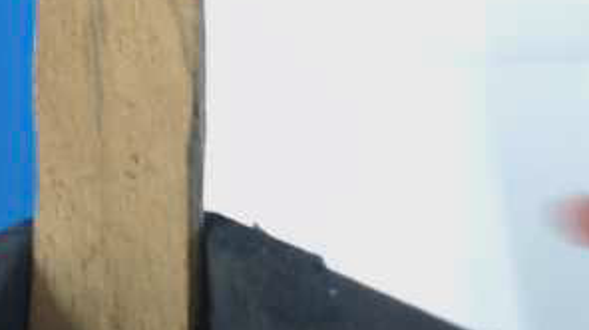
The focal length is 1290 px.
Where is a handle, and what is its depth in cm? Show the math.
Pixel: (118, 185)
Endpoints: (34, 227), (195, 228)
Apparent size = √((195 − 34)² + (228 − 227)²) = 161 px
True size ≈ 1.7 cm
Depth = focal length × true size / apparent size = 1290 × 1.7 / 161 = 13.6 cm
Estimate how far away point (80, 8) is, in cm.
14.2
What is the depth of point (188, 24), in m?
0.139
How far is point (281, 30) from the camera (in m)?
0.358
